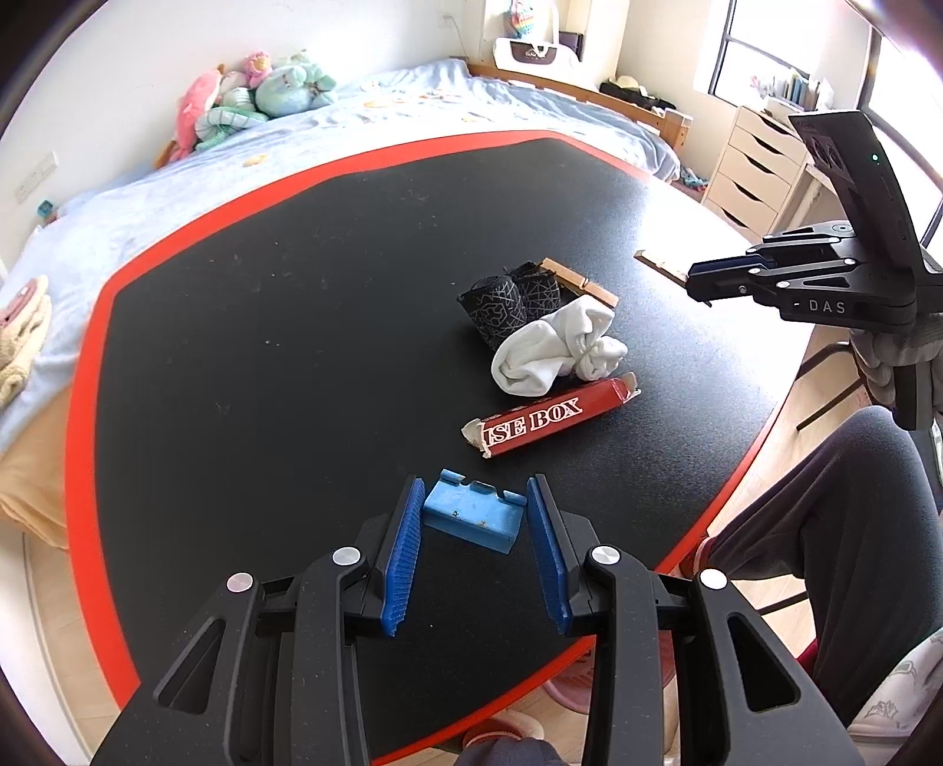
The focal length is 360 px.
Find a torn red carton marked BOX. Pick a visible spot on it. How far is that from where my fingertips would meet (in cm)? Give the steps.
Where the fingertips would meet: pixel (475, 493), depth ~ 13.1 cm
Torn red carton marked BOX: pixel (495, 435), depth ~ 16.1 cm
Forward = object depth - fingertip depth = 16.1 - 13.1 = 3.0 cm
Right of the fingertips ~ 0.9 cm
Down from the fingertips ~ -1.9 cm
Straight-line distance = sqrt(forward**2 + right**2 + down**2) = sqrt(3.0**2 + 0.9**2 + (-1.9)**2) = 3.7 cm
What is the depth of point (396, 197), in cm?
30.7
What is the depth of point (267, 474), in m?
0.16
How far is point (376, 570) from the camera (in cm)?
7.4
